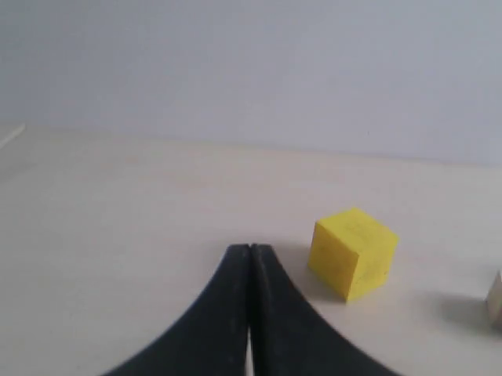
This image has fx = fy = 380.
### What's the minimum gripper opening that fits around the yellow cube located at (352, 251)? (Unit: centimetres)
Around 9.4 cm across.

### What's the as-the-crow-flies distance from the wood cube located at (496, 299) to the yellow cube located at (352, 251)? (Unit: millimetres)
I'd say 150 mm.

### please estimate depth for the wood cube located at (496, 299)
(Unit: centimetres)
37.9 cm or so.

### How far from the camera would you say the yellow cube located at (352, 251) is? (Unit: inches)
About 14.5 in.

